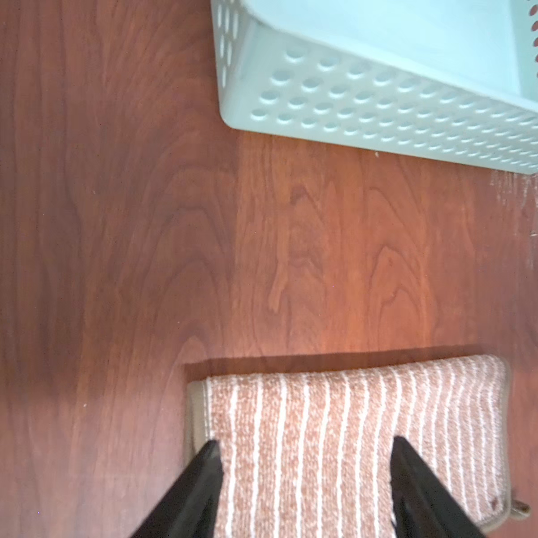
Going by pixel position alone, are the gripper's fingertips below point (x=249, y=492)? no
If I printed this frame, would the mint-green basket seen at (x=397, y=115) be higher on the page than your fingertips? yes
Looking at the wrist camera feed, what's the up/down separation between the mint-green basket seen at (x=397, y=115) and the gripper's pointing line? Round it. 9 centimeters up
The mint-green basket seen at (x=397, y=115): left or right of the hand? right
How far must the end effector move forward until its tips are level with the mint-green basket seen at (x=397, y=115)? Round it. 12 centimeters
